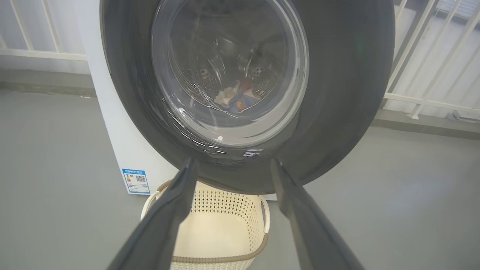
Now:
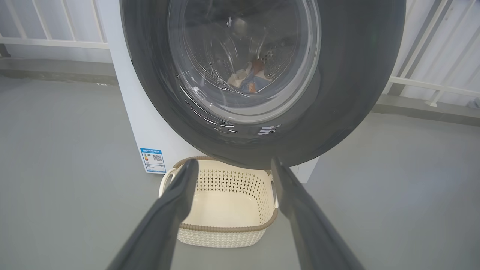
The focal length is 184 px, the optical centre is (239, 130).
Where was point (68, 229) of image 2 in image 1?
[41, 257]
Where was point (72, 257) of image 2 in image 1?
out of view
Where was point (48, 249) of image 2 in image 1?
out of view
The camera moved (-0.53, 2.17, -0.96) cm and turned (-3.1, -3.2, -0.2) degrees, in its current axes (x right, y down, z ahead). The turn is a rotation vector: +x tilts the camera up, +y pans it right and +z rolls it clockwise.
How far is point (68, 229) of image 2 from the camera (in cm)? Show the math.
Same point in image 1: (41, 257)
Lens distortion: too large to triangulate
Depth ≈ 44.4 cm
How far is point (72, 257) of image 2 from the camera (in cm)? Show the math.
Same point in image 1: out of view, so can't triangulate
Depth ≈ 40.6 cm
